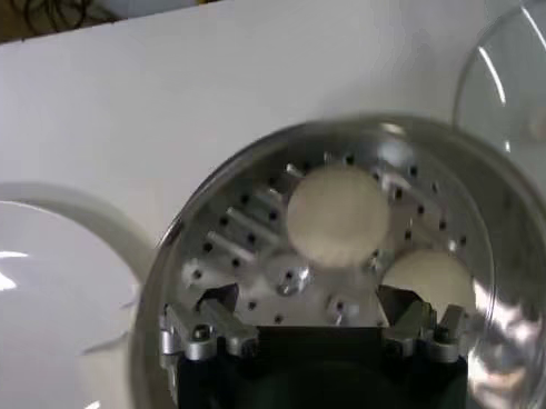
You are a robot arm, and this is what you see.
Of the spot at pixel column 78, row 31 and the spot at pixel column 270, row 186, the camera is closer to the spot at pixel column 270, row 186.
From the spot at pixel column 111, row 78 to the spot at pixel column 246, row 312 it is 11.0 in.
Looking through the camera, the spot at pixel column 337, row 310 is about 11.8 in away.
